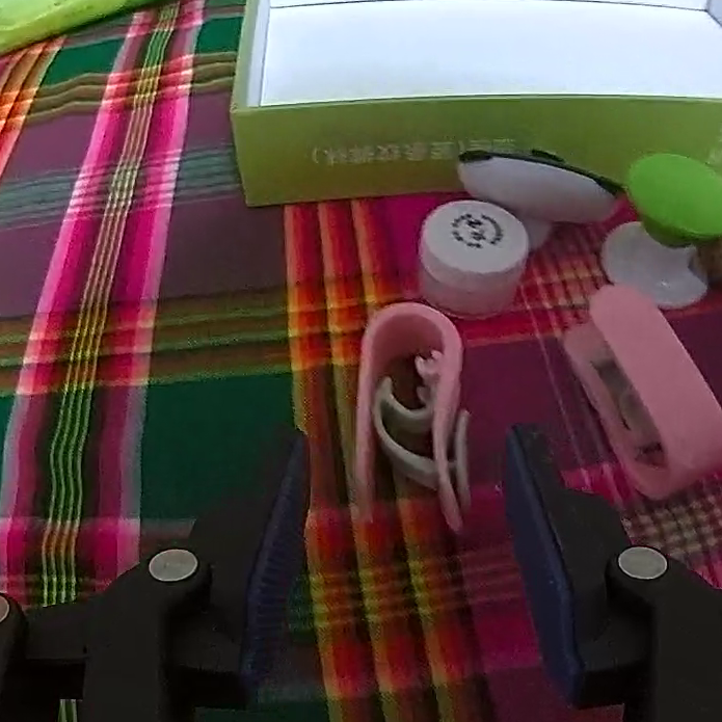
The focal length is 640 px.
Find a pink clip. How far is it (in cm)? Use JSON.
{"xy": [661, 415], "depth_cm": 12.1}
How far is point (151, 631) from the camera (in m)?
0.063
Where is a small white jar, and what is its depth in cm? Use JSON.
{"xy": [476, 245], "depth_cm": 15.7}
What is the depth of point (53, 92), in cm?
24.2
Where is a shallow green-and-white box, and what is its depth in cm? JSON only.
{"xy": [390, 53], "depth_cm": 25.4}
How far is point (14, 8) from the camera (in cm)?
26.1
